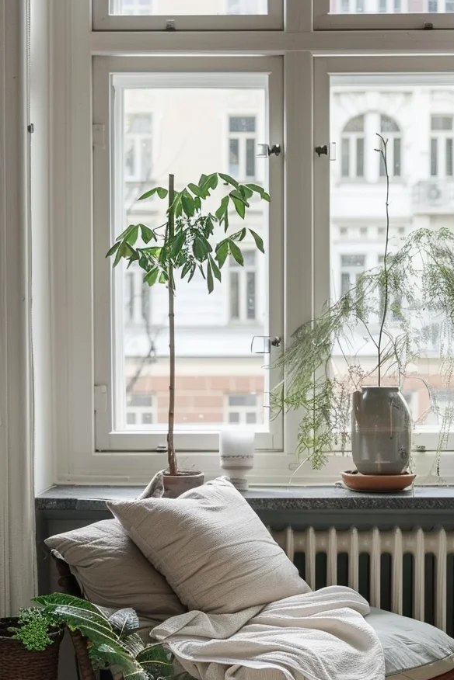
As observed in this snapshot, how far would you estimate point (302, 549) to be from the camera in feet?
9.66

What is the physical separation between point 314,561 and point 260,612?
0.44 m

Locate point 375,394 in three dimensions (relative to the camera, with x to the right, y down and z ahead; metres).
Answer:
(0.43, 0.16, 2.97)

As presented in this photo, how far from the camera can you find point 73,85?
319 cm

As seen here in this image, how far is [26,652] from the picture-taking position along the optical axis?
2.43 meters

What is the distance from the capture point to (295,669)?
219cm

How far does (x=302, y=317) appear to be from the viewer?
3.18 meters

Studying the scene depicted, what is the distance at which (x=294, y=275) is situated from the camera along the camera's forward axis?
3.18 metres

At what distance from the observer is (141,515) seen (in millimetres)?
2509

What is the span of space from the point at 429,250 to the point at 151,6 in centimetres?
114

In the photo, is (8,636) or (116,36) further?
(116,36)

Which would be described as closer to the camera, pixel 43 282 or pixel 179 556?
pixel 179 556

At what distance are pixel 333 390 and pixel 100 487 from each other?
2.50 ft

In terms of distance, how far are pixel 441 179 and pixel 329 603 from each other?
4.60 feet

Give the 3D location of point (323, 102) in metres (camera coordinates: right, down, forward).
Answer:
(0.29, -0.73, 3.21)

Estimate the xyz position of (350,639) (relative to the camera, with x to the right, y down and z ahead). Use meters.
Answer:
(0.29, 0.71, 2.42)

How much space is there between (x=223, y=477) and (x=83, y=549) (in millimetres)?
542

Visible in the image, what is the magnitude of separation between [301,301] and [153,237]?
53 cm

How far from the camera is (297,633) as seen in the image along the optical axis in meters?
2.39

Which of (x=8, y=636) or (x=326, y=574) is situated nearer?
(x=8, y=636)

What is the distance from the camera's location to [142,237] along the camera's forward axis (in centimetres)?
283
